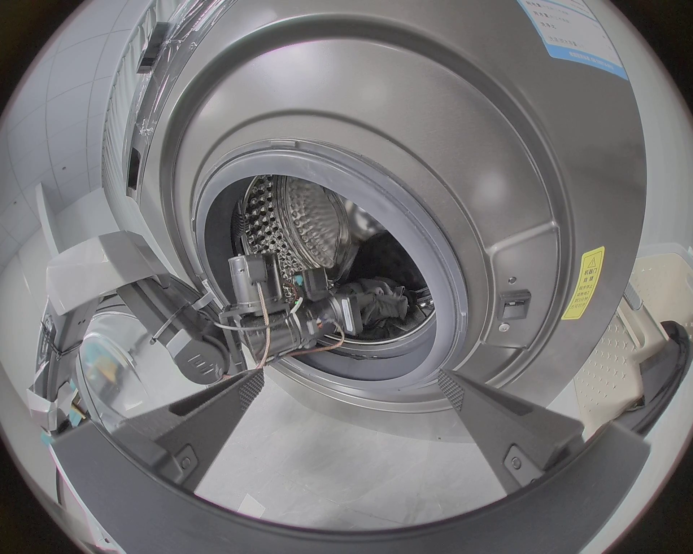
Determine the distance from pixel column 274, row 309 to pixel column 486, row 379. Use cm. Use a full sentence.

Measured point to point, pixel column 274, row 309 and pixel column 486, row 379 are 23.9 cm apart.

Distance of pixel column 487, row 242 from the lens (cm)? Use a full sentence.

From the lens, pixel column 487, row 242 is about 8.7 cm away.

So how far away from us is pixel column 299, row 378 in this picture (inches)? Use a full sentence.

Relative to the camera, pixel column 299, row 378 sits at a depth of 13.4 in.

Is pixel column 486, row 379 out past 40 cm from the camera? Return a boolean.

false

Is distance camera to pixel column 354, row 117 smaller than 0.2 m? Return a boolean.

true

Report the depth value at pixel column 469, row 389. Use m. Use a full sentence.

From the lens, pixel column 469, row 389 is about 0.066 m away.

